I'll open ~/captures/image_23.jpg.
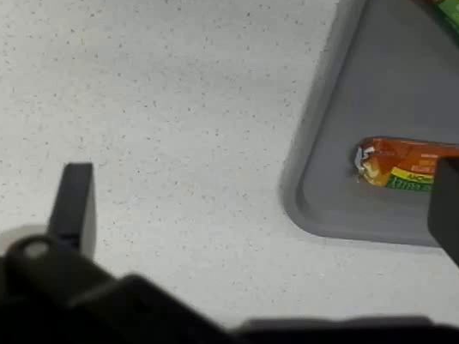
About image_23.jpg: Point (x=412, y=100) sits 552 millimetres from the camera.
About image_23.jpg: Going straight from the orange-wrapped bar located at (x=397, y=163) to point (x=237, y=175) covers 136 millimetres.
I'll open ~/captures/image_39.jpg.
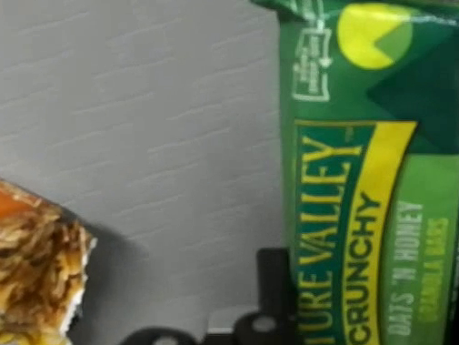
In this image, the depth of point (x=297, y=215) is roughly 132 millimetres.
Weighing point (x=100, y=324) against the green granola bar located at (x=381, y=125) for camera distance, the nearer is the green granola bar located at (x=381, y=125).
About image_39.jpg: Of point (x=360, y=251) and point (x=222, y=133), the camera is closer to point (x=360, y=251).
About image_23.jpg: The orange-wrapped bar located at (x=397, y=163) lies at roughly 557 millimetres from the camera.
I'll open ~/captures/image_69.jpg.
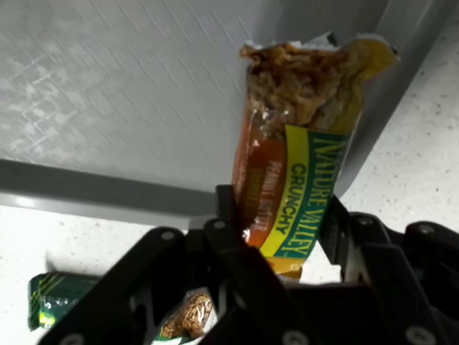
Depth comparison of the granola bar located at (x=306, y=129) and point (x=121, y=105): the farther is point (x=121, y=105).
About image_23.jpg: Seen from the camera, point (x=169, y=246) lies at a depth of 612 millimetres.
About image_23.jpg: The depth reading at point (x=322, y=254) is 651 millimetres.
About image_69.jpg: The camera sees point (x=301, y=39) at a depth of 163 millimetres.
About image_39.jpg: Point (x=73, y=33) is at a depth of 179 millimetres.
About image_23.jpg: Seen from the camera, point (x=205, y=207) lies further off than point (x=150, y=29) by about 116 millimetres.
